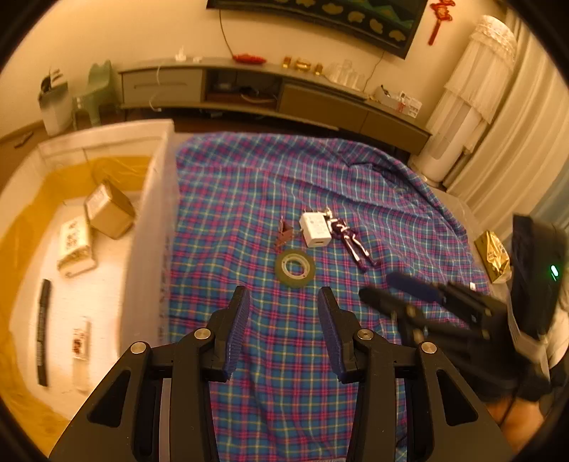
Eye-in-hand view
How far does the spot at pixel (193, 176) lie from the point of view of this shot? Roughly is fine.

That's 312 mm.

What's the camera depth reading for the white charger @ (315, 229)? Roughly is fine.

I'd estimate 277 mm.

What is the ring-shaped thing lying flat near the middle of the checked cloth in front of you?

A roll of tape

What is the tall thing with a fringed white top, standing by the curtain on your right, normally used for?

It is a floor lamp, normally used to light a room.

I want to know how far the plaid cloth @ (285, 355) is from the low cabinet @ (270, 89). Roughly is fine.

They're about 1642 mm apart.

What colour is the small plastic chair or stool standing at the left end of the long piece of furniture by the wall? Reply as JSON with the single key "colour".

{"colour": "green"}

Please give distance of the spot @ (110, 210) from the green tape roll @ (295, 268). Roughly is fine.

The distance is about 227 mm.

